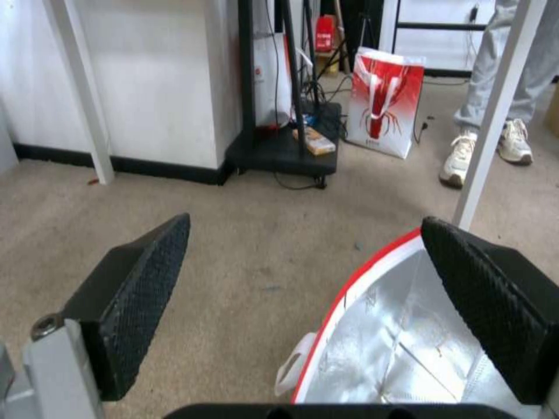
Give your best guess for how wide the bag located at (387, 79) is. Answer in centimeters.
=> About 27.5 centimeters across.
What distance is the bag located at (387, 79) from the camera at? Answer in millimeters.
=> Estimated at 1161 millimeters.
